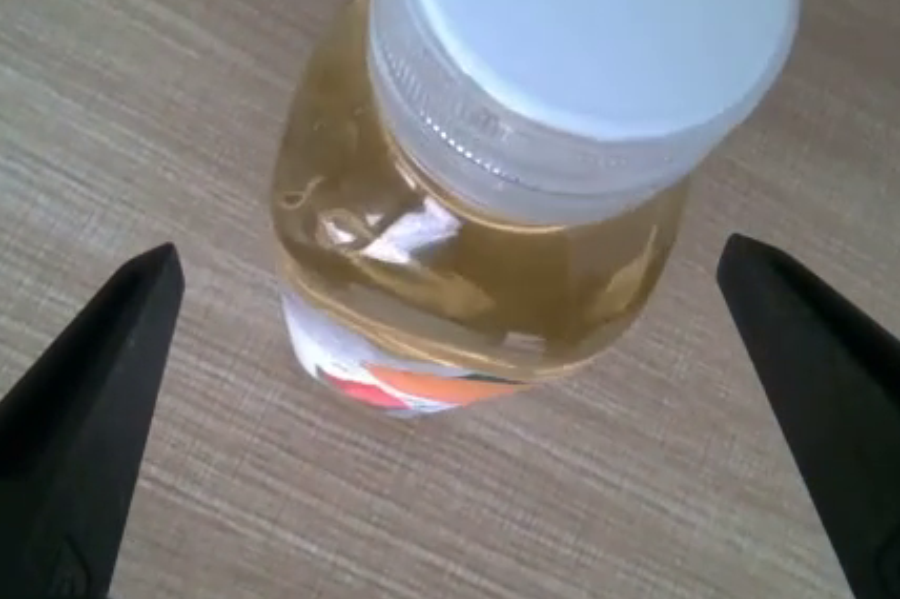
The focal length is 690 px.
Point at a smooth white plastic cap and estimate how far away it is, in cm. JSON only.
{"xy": [617, 24], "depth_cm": 5.8}
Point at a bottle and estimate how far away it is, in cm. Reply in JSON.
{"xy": [551, 55], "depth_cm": 5.7}
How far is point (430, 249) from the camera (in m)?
0.084
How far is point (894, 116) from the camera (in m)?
0.288
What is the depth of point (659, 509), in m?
0.237
